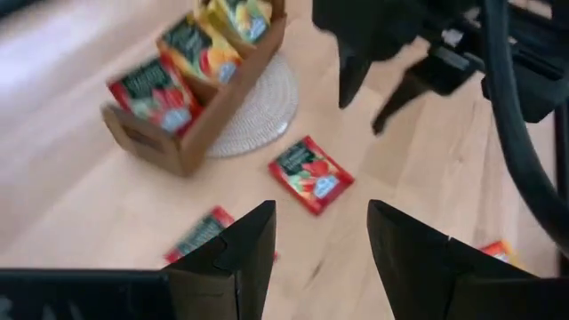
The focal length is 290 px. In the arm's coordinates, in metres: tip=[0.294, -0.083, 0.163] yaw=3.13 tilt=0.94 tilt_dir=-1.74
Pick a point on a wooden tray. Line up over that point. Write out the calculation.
Wooden tray: at (192, 133)
Spot straight below the gripper: (257, 289)
Offset right in the picture ≈ -0.072 m
Offset up in the picture ≈ 0.117 m
Picture right, in the arm's axes = (cos(yaw), sin(yaw)) = (cos(3.13), sin(3.13)) = (-1.000, 0.012)
Picture up, in the arm's axes = (-sin(yaw), cos(yaw)) = (-0.012, -1.000)
Move = offset right × picture right + offset up × picture up = -0.072 × (-1.000, 0.012) + 0.117 × (-0.012, -1.000) = (0.071, -0.118) m
New position = tip + move = (0.294, -0.083) + (0.071, -0.118) = (0.365, -0.201) m
Distance to move = √(0.071² + (-0.118)²) = 0.138 m
Lined up already (within 0.02 m)? 0.138 ≥ 0.02, so no
